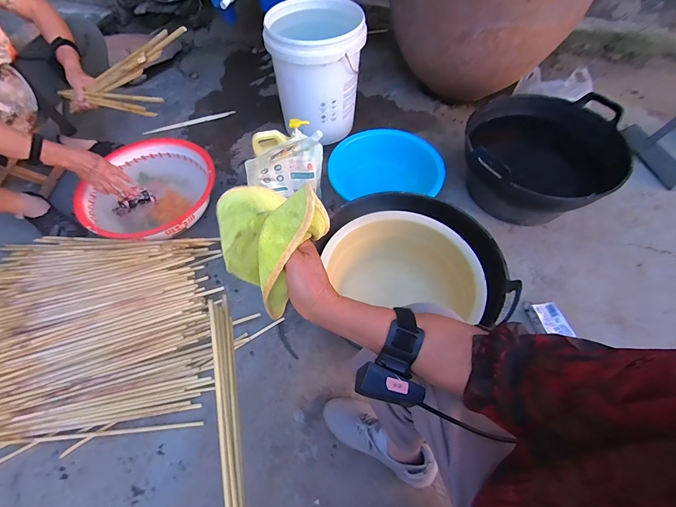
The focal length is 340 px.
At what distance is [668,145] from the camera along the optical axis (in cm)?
98.1

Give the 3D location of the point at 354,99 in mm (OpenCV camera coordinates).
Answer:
(49, -504, 1125)

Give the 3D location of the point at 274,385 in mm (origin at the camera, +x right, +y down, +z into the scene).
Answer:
(-145, 299, 745)

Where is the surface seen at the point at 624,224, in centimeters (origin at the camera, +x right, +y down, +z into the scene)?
(74.0, -7.2, 91.6)

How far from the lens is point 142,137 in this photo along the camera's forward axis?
1.18 m

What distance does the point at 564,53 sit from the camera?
1332 mm

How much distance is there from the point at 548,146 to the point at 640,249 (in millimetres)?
345

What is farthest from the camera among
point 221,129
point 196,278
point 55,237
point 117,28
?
point 117,28

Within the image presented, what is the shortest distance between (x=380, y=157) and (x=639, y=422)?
0.94 metres

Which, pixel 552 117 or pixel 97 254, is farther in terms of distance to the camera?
pixel 552 117

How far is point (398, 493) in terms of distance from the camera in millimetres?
637

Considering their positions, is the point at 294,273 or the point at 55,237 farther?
the point at 55,237

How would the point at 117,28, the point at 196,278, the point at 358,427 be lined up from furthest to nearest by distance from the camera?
the point at 117,28, the point at 196,278, the point at 358,427

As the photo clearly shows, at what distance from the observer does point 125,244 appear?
2.871 ft

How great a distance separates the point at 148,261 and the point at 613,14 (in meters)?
1.82

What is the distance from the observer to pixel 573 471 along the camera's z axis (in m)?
0.21

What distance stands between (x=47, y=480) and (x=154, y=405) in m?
0.23

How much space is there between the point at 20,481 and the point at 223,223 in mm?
743

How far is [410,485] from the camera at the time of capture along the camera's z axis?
64.3 cm

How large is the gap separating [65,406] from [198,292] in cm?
35.7

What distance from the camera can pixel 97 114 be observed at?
3.462ft

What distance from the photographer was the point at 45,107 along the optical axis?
0.94m

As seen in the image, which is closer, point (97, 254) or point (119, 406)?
point (119, 406)
